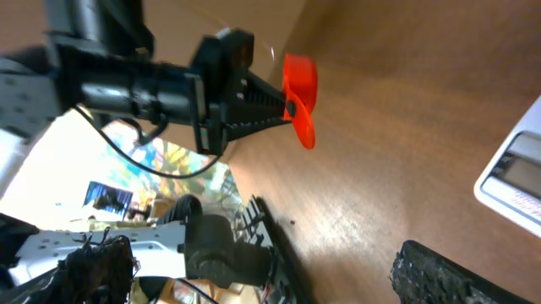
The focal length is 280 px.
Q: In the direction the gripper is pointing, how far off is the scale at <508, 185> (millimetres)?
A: 111 mm.
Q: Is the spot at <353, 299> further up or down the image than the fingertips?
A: Down.
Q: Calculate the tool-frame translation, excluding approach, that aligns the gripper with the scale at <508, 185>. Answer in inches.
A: Right: 7.3 in, down: 1.6 in.
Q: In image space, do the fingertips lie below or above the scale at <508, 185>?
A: Below.
